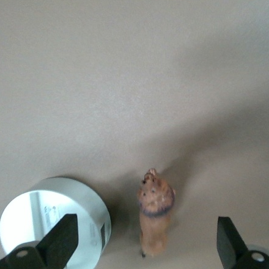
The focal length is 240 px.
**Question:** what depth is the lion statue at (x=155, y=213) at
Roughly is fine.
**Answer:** 20 cm

